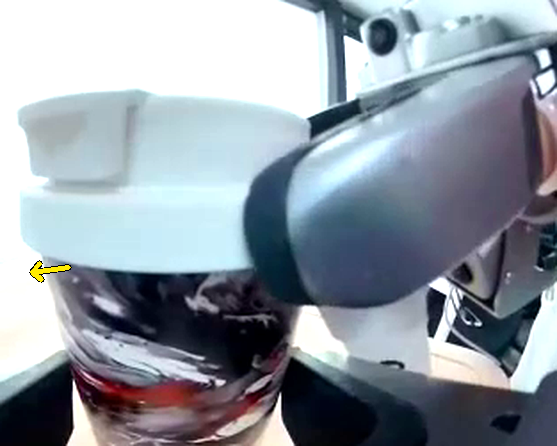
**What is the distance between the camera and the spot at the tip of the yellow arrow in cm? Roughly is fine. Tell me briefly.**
31 cm.

